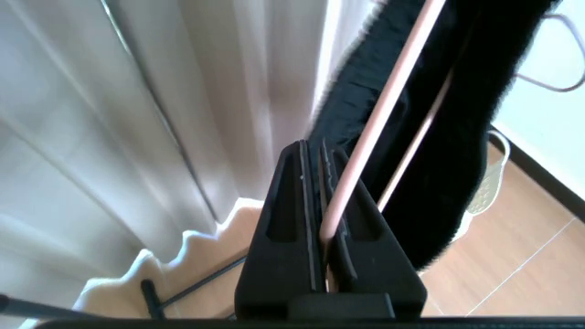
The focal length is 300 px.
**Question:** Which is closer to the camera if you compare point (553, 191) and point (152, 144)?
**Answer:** point (152, 144)

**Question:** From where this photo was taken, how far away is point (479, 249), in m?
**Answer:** 1.307 m

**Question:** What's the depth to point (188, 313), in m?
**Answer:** 1.102 m

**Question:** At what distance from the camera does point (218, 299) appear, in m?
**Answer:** 1.133 m

